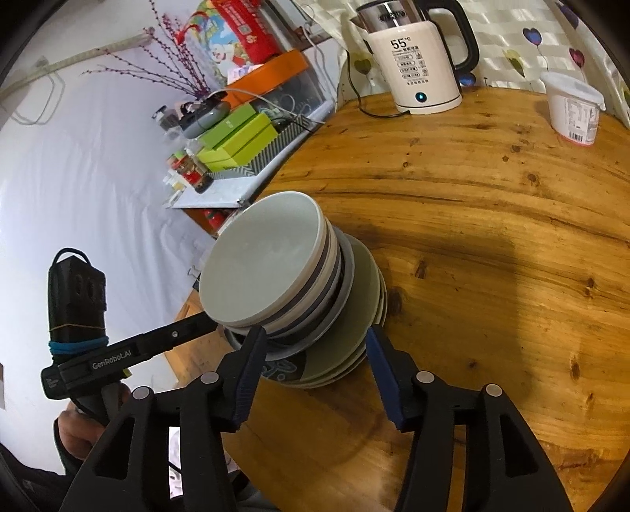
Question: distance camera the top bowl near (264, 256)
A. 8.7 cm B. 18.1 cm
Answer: B

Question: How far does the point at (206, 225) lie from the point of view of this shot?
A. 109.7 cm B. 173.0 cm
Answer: A

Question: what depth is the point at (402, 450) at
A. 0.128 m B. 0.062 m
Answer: A

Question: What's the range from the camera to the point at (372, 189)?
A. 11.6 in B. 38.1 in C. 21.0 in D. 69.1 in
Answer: A

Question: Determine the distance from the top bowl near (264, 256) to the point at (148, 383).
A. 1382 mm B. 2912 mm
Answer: A

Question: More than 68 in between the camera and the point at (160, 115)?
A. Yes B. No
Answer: B

